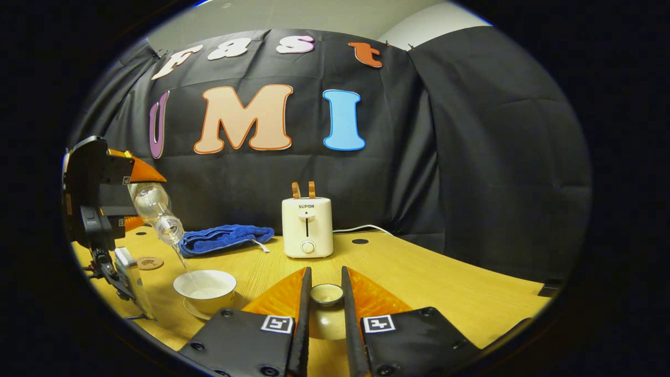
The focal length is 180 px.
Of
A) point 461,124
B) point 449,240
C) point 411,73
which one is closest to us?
point 461,124

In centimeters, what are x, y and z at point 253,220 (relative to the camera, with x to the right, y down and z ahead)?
(-32.3, 14.5, 64.7)

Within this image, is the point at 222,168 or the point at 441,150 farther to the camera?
the point at 441,150

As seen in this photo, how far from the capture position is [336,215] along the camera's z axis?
0.709m

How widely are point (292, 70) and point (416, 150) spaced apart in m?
0.688

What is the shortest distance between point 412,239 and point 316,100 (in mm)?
803

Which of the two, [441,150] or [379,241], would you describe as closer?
[379,241]

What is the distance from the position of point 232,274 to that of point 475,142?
0.890 metres

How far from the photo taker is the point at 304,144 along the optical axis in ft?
2.186

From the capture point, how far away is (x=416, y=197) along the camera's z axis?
691 mm

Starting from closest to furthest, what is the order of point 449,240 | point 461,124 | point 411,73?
point 461,124
point 449,240
point 411,73

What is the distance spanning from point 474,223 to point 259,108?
0.973 meters

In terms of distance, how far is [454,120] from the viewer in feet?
1.927

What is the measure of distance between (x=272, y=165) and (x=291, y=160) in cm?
7.4

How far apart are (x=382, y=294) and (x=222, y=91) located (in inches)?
34.08

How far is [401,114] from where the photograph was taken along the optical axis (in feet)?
2.362

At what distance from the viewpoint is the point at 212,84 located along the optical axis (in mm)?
520

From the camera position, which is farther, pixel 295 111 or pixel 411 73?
pixel 411 73

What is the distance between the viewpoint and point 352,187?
0.700 meters

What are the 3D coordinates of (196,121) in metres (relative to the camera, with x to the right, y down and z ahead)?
(-0.557, -0.314, 0.515)

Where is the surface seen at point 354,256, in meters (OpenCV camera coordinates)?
(0.055, 0.212, 0.460)

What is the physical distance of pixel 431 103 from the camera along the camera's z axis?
72.1cm

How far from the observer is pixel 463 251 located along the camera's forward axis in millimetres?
551
